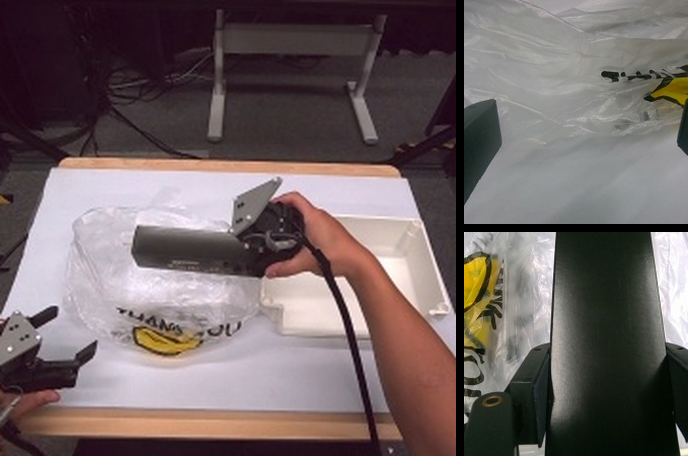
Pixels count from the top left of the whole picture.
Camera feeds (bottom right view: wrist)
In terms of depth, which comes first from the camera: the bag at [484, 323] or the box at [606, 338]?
box
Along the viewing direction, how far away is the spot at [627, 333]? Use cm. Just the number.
9.1
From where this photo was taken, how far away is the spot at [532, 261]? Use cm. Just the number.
25.6
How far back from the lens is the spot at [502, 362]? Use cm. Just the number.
22.0
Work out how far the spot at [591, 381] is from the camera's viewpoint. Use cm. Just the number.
8.5
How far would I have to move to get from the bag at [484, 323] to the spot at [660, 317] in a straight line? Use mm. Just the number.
174
